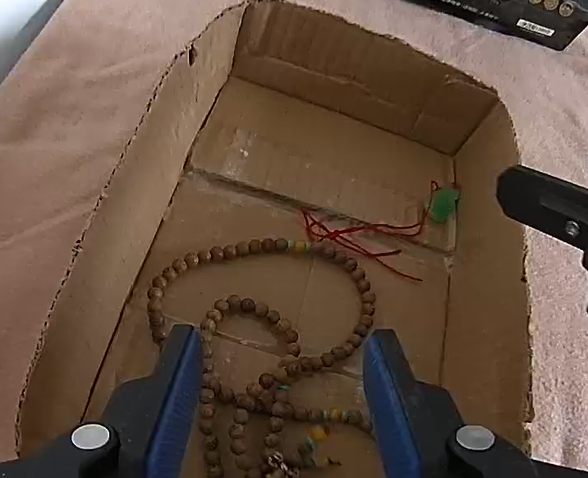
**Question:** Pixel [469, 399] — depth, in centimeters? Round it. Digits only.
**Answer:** 21

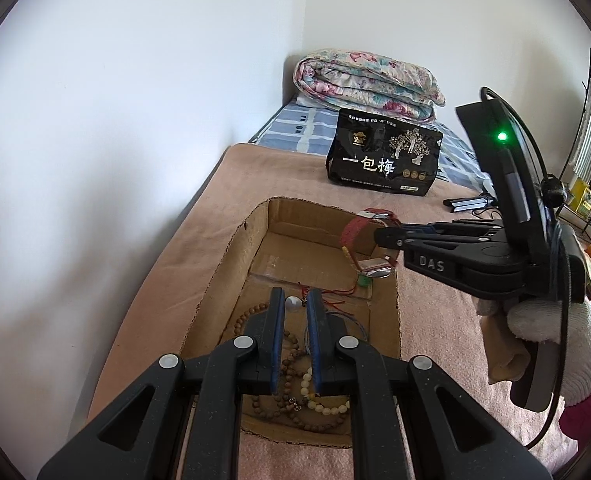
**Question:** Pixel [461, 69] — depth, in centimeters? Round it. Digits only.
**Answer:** 101

